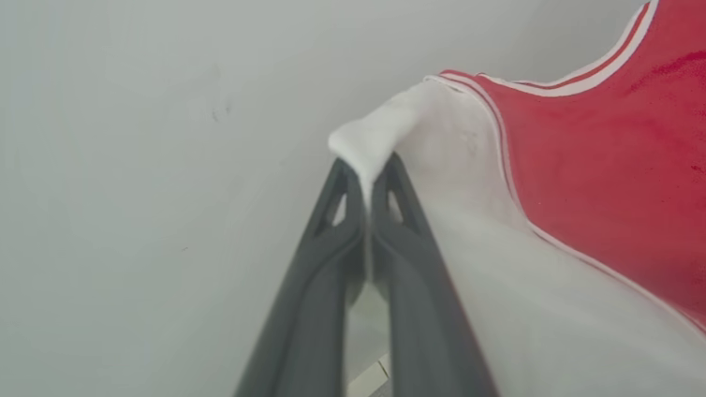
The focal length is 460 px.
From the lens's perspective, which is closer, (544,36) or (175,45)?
(175,45)

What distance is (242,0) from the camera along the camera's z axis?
33.3cm

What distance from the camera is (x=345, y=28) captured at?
367mm

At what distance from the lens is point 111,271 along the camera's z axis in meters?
0.437

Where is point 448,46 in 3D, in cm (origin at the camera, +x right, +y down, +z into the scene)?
(8.8, -14.0, 40.3)

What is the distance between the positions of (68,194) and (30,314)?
0.134m

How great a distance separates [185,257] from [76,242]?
0.090 m

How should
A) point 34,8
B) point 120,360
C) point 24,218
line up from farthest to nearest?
point 120,360 > point 24,218 > point 34,8

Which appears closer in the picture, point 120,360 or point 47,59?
point 47,59

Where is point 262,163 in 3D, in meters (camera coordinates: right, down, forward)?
(-0.081, -0.032, 0.417)

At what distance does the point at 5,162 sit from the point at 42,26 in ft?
0.366

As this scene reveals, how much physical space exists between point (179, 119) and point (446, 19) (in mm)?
242

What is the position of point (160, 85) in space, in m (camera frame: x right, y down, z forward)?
(-0.148, -0.087, 0.353)

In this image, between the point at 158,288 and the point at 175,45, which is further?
the point at 158,288

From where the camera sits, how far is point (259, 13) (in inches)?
13.47

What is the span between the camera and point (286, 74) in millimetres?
375

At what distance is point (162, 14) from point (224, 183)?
15.3 centimetres

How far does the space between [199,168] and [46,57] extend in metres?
0.137

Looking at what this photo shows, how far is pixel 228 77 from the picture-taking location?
36.4 centimetres

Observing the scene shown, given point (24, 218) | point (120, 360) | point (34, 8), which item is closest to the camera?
point (34, 8)

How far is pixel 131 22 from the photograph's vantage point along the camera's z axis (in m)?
0.322

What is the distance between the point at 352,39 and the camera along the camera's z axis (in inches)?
14.72

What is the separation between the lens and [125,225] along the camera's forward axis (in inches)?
16.30
